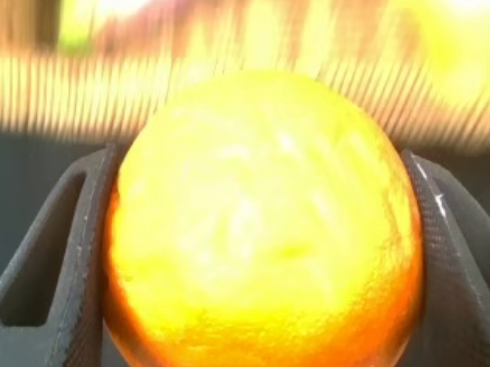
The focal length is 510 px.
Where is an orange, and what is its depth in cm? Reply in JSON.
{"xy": [263, 237], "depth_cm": 9.0}
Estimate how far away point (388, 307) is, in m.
0.096
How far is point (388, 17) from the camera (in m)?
0.226
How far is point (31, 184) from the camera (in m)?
0.251
